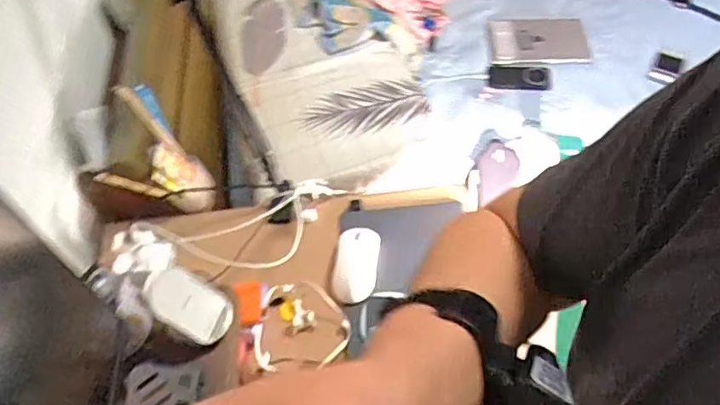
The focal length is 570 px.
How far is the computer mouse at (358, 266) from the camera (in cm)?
88.2
